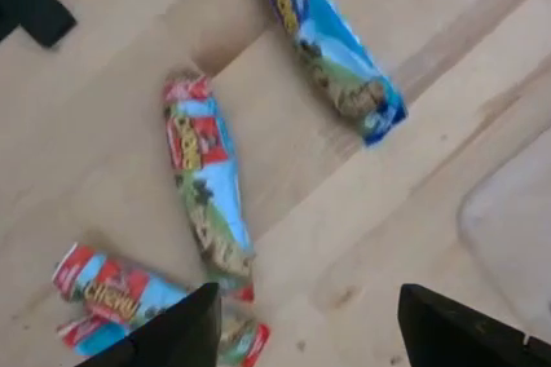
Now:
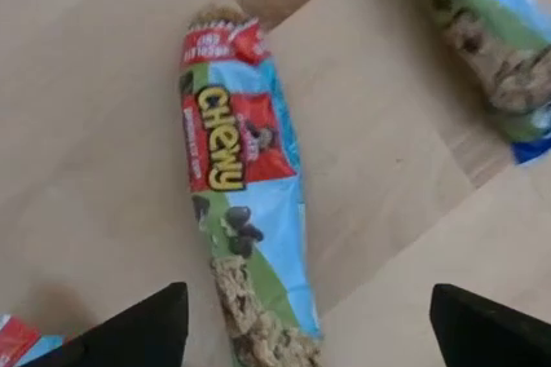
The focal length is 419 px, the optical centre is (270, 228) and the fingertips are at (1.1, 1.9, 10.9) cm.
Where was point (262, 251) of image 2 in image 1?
[213, 203]
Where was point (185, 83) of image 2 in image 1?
[166, 113]
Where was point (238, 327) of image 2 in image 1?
[203, 246]
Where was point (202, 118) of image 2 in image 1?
[176, 131]
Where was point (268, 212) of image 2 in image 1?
[216, 181]
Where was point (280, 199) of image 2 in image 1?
[222, 173]
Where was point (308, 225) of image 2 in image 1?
[240, 186]
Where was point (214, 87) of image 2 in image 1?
[181, 114]
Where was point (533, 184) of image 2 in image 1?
[378, 158]
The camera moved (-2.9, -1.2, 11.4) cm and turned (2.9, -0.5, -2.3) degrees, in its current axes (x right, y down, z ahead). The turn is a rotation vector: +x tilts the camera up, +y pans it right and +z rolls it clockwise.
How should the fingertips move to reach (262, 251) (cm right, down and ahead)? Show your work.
In image 1: (213, 203)
Lens distortion: small
With the camera's turn undone = (213, 203) rotated by (-2.9, 0.5, 2.3) degrees = (217, 222)
Disparity in x = 217 − 262 = -45 px
Pixels from centre = 217 − 270 = -53 px
Depth = (focal length × move right − pixels from centre × move ahead) ÷ disparity = (419 × (-2.9) − (-53) × 11.4) ÷ (-45) = (-1215.1 − (-604.2)) ÷ (-45) = -610.9 ÷ (-45) = 13.6 cm
Right of the camera = (x − centre x) × depth ÷ focal length = (262 − 270) × 13.6 ÷ 419 = -0.3 cm
Down from the camera = (y − centre y) × depth ÷ focal length = (251 − 228) × 13.6 ÷ 419 = 0.7 cm
From the fingertips = (right, down, depth) − fingertips = (-0.3, 0.7, 13.6) − (1.1, 1.9, 10.9) = (-1.4, -1.2, 2.7) cm
Would closing now pinch that exact spot? no
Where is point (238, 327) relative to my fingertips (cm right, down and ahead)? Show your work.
In image 1: (203, 246)
Lens distortion: small
With the camera's turn undone = (203, 246) rotated by (-2.9, 0.5, 2.3) degrees = (205, 265)
Disparity in y = 265 − 327 = -62 px
Pixels from centre = 265 − 228 = 37 px
Depth = (focal length × move down − pixels from centre × move ahead) ÷ disparity = (419 × (-1.2) − 37 × 11.4) ÷ (-62) = (-502.8 − 421.8) ÷ (-62) = -924.6 ÷ (-62) = 14.9 cm
Right of the camera = (x − centre x) × depth ÷ focal length = (238 − 270) × 14.9 ÷ 419 = -1.1 cm
Down from the camera = (y − centre y) × depth ÷ focal length = (327 − 228) × 14.9 ÷ 419 = 3.5 cm
From the fingertips = (right, down, depth) − fingertips = (-1.1, 3.5, 14.9) − (1.1, 1.9, 10.9) = (-2.2, 1.6, 4.0) cm
Would closing now pinch that exact spot? no
